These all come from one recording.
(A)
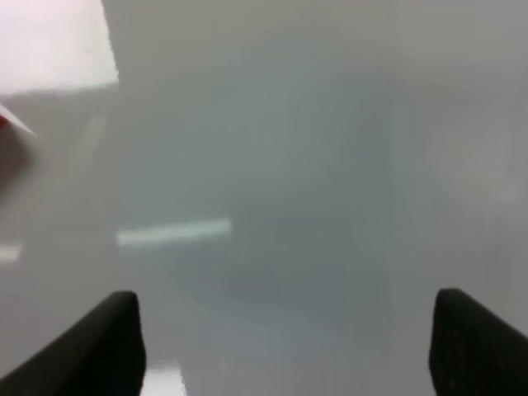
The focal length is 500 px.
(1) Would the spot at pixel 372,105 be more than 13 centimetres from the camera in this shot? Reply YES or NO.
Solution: YES
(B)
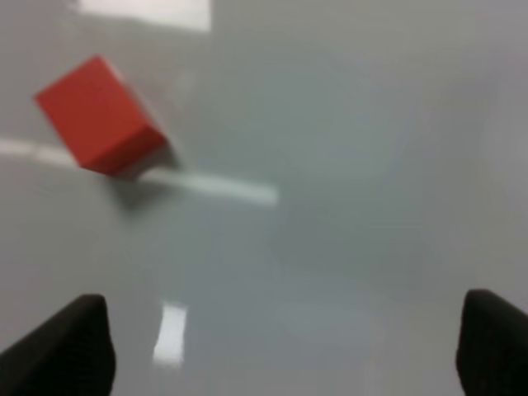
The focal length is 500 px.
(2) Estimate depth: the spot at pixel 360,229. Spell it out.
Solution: thirty-two centimetres
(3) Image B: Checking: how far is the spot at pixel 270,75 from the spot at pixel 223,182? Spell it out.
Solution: eight centimetres
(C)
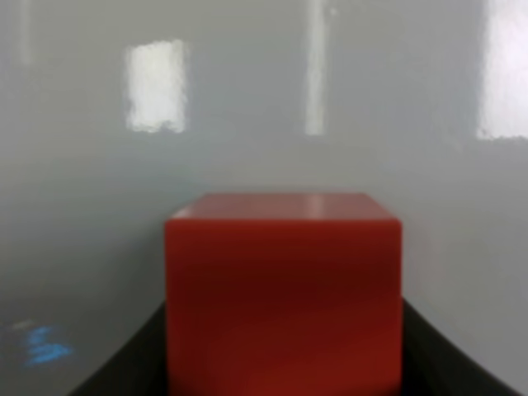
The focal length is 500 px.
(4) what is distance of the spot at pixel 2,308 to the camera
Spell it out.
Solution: thirteen centimetres
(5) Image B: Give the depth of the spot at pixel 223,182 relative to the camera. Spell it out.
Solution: thirty-two centimetres
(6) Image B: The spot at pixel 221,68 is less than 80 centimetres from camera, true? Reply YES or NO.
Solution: YES
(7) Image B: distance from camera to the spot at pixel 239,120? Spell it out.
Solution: thirty-two centimetres
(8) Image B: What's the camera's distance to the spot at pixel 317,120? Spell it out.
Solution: thirty-three centimetres
